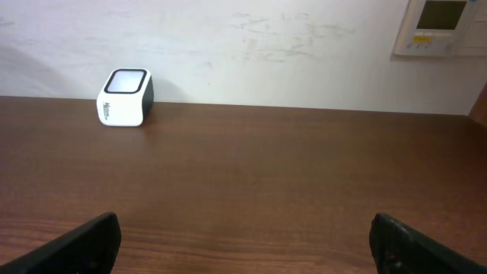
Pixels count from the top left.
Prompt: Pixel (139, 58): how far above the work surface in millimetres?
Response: 108mm.

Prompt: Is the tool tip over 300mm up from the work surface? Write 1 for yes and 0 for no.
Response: 0.

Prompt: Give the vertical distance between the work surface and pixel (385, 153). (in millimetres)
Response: 0mm.

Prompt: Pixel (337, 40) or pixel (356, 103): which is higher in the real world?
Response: Pixel (337, 40).

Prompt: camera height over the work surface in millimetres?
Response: 245mm.

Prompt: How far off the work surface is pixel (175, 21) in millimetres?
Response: 190mm.

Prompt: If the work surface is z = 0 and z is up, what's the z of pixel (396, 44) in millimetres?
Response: 163mm.

